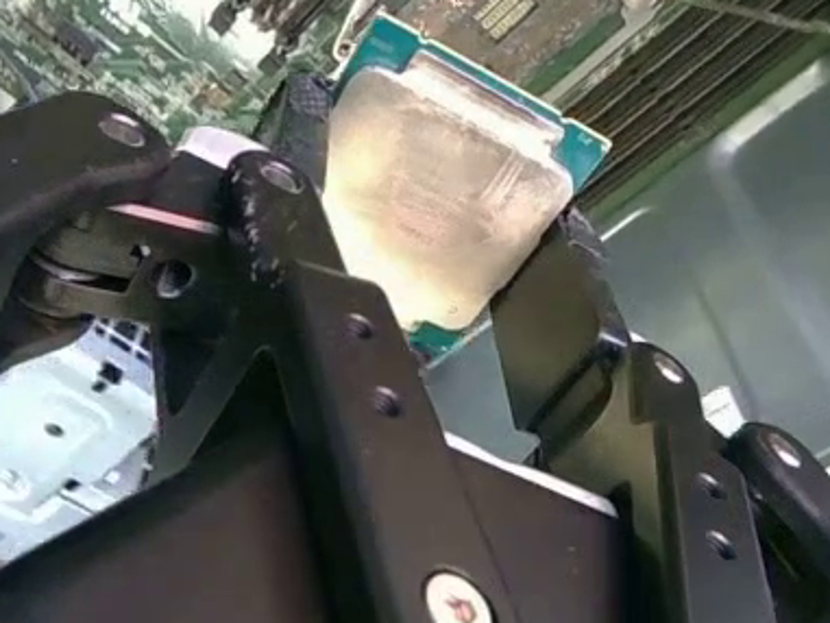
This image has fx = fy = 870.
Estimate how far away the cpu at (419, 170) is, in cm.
15.0
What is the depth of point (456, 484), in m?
0.073
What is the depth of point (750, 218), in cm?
28.1
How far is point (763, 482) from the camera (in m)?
0.106
